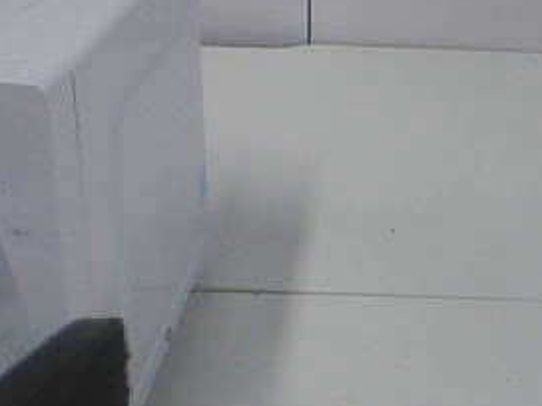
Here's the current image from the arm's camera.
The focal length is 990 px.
From the camera's viewpoint, the closer of the point at (305, 243) and the point at (66, 6) is the point at (66, 6).
The point at (140, 395) lies at roughly 589 millimetres from the camera.
The estimated depth of the point at (477, 371) from the camera is 645 millimetres.
The distance separating the point at (385, 355) and the point at (477, 371) is roughly 61 millimetres.
The distance from the point at (130, 207) to the point at (305, 243) is 263 millimetres.
In camera coordinates, the point at (130, 207) has a depth of 550 millimetres.
